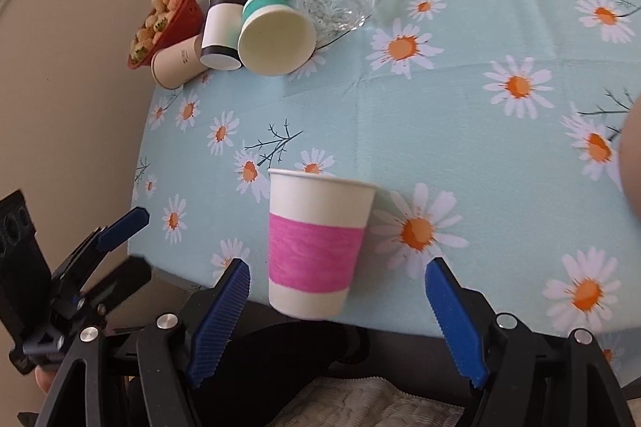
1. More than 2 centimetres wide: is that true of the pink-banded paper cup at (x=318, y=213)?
yep
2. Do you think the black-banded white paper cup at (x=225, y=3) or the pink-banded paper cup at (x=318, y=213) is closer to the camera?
the pink-banded paper cup
